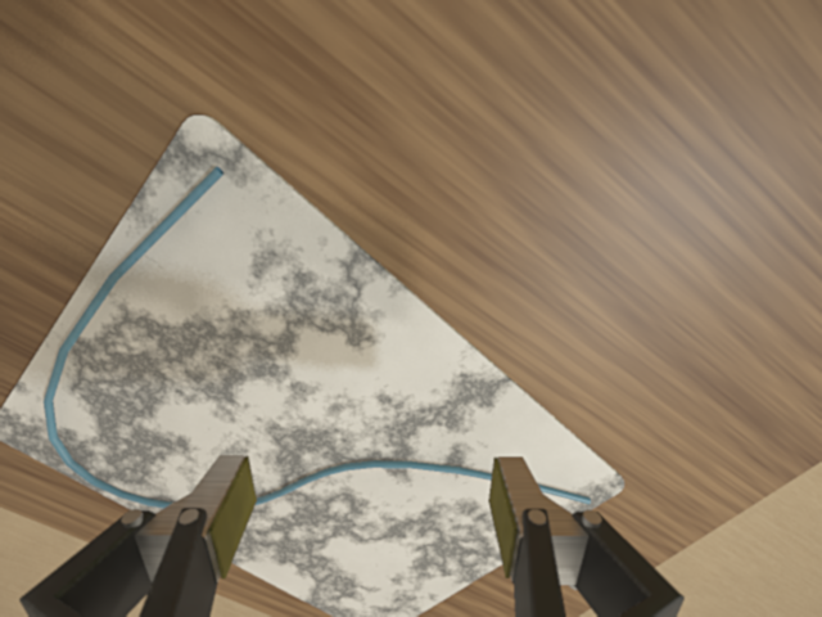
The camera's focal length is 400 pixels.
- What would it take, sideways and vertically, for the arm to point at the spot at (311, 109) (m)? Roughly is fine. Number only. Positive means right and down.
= (-0.03, -0.12)
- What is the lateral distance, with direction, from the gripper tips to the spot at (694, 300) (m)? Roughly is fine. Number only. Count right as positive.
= 0.15
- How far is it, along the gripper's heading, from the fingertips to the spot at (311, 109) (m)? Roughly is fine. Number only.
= 0.08
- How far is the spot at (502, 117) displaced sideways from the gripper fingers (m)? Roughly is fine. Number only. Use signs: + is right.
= 0.05
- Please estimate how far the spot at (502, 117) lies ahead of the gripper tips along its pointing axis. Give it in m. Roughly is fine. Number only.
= 0.07
